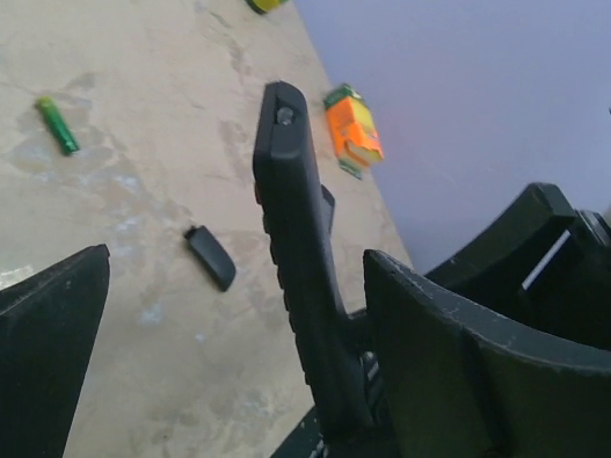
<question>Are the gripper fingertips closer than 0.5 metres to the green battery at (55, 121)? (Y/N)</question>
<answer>Y.</answer>
